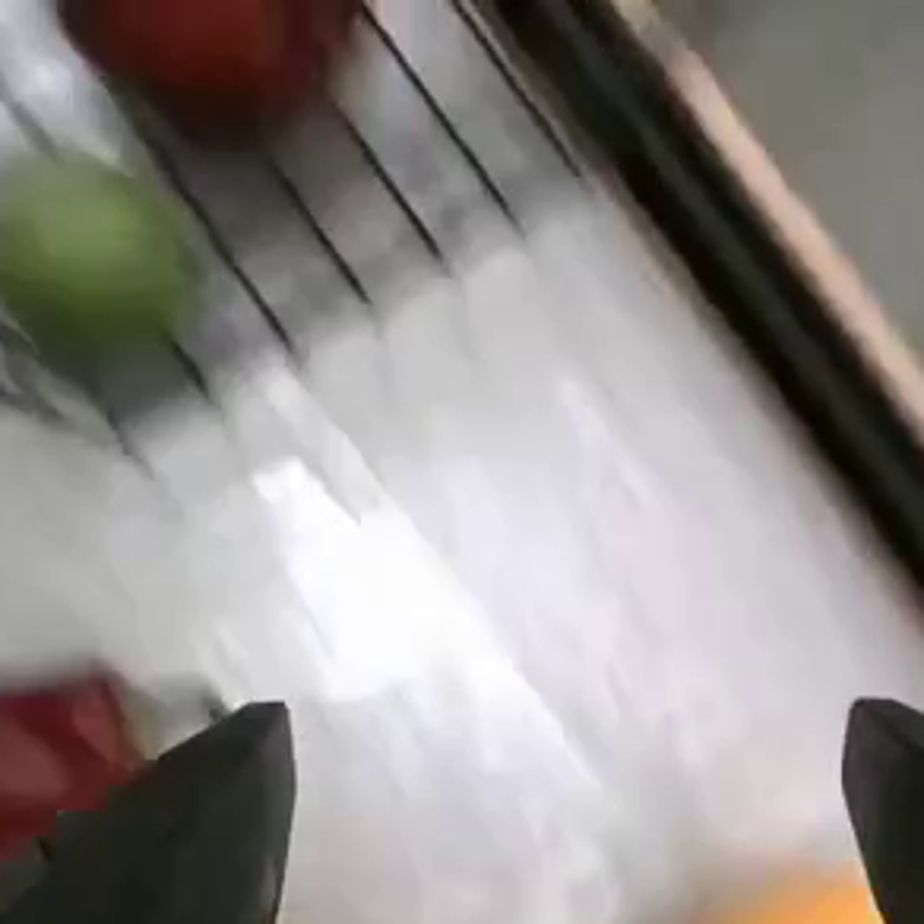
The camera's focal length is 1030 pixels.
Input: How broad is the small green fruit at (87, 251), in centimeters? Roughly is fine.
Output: approx. 5 cm
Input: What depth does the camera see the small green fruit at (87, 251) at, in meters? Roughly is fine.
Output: approx. 0.25 m
